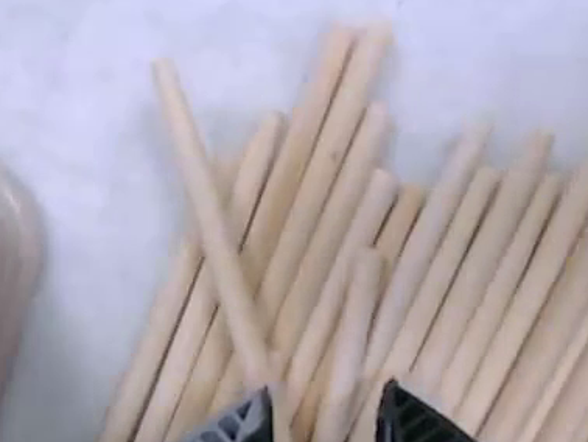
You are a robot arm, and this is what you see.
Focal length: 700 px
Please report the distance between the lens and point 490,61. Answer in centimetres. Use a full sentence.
Point 490,61 sits 12.9 centimetres from the camera.
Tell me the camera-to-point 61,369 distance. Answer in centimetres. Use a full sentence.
From the viewpoint of this photo, point 61,369 is 15.2 centimetres away.
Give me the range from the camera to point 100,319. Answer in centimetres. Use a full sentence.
From the lens, point 100,319 is about 14.8 centimetres away.
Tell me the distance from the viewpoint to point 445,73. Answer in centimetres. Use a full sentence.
In camera coordinates, point 445,73 has a depth of 13.0 centimetres.
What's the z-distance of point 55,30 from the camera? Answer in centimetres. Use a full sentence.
The depth of point 55,30 is 13.6 centimetres.
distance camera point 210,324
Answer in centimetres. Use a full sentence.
In camera coordinates, point 210,324 has a depth of 14.2 centimetres.
